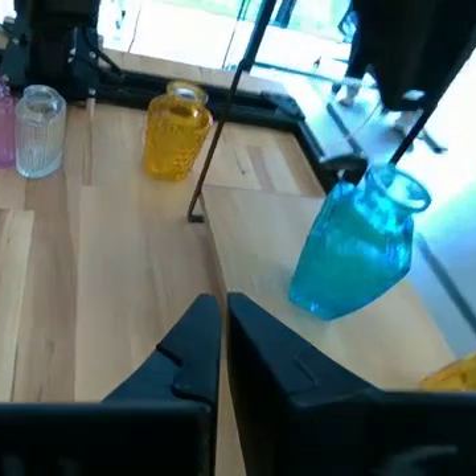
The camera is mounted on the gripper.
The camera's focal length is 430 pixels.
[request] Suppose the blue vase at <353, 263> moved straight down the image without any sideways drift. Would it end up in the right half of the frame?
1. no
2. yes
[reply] 2. yes
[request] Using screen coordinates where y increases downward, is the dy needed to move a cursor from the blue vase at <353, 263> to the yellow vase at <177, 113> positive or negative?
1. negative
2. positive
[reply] 1. negative
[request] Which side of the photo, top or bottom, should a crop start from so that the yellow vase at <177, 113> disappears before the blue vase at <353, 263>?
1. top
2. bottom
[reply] 1. top
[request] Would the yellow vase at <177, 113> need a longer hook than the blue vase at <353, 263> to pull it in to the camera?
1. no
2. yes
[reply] 2. yes
